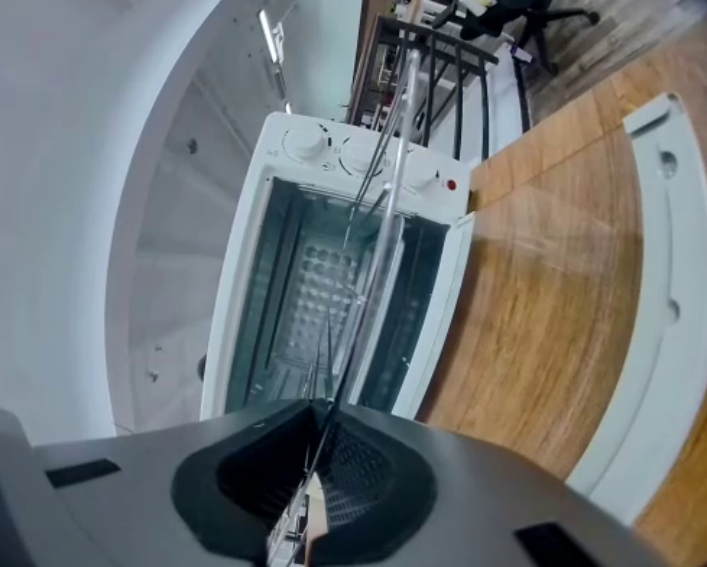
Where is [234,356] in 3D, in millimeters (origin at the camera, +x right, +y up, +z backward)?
(-143, -90, -232)

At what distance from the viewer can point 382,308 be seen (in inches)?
10.47

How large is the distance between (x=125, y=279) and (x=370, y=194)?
169.9 centimetres

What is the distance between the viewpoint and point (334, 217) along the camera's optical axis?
1.113 feet

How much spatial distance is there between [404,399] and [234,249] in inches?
10.37

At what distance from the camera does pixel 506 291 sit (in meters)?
0.189

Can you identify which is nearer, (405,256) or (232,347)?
(232,347)

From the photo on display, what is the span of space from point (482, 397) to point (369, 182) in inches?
9.40

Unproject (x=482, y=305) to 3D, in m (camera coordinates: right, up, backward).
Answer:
(0.135, -0.022, -0.217)

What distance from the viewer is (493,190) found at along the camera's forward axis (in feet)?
0.762

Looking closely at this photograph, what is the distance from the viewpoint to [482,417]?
0.549 feet

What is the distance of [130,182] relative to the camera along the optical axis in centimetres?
84.4

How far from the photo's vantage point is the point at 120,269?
0.927 m

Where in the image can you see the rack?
[388,219]

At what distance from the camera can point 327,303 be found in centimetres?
47.5

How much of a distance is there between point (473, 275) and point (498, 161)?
5.67 inches

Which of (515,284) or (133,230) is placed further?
(133,230)

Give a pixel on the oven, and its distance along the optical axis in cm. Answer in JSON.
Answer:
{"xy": [304, 245], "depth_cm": 45.6}

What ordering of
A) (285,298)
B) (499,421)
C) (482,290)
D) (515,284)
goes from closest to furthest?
1. (499,421)
2. (515,284)
3. (482,290)
4. (285,298)
